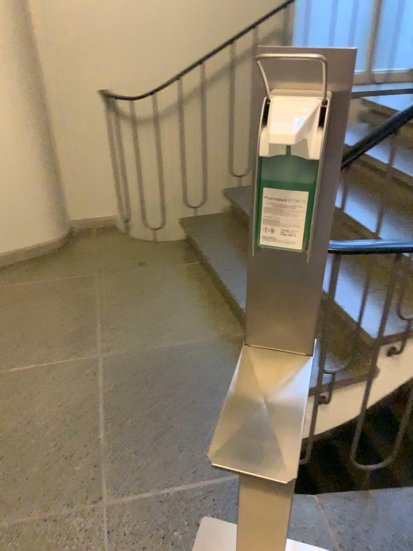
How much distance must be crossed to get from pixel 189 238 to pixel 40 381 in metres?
1.27

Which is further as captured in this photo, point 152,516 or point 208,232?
point 208,232

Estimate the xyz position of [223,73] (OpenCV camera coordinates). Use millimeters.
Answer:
(117, -1265, 2941)

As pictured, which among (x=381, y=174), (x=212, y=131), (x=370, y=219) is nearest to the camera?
(x=370, y=219)

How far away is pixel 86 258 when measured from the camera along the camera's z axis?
2885 millimetres

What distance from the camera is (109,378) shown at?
1.97 m

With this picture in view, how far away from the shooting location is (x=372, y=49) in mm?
3004

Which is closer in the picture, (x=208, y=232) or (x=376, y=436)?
(x=376, y=436)

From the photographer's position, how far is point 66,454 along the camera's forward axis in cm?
164

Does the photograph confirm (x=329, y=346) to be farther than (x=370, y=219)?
No

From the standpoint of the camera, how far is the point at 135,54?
277 cm

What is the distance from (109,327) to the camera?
228 centimetres

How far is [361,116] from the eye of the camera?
9.84 ft

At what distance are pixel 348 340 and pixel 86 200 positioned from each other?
205 cm

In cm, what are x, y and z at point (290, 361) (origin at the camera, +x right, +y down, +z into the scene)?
(16, 17, 85)

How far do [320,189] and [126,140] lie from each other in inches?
99.9

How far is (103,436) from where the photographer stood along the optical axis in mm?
1702

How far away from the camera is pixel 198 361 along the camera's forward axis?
2.06 m

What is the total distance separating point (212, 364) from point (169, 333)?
0.97 ft

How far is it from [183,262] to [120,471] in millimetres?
1446

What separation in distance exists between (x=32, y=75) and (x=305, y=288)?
8.00 feet

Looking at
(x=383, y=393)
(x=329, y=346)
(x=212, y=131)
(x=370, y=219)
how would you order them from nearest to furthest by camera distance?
1. (x=383, y=393)
2. (x=329, y=346)
3. (x=370, y=219)
4. (x=212, y=131)

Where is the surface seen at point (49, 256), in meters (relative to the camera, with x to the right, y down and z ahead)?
(-1.00, -0.09, 2.92)
